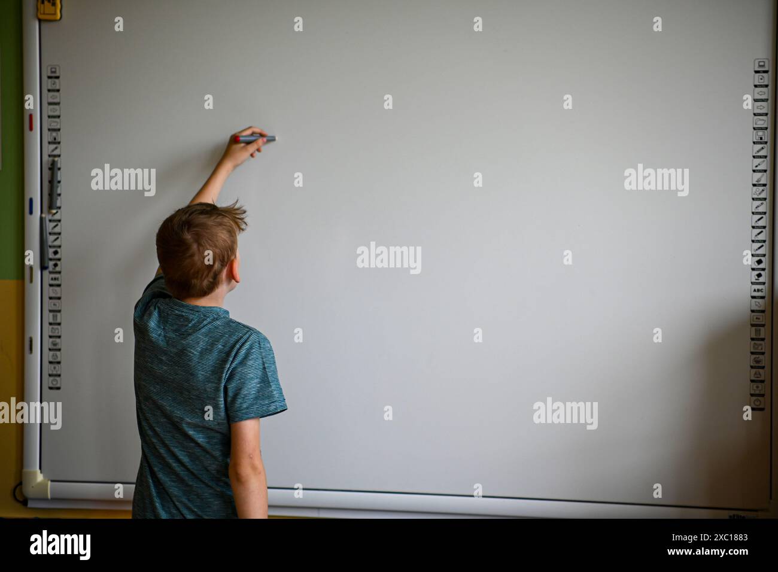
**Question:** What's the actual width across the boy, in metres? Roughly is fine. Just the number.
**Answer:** 0.3

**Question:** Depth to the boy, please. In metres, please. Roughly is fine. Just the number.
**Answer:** 1.4

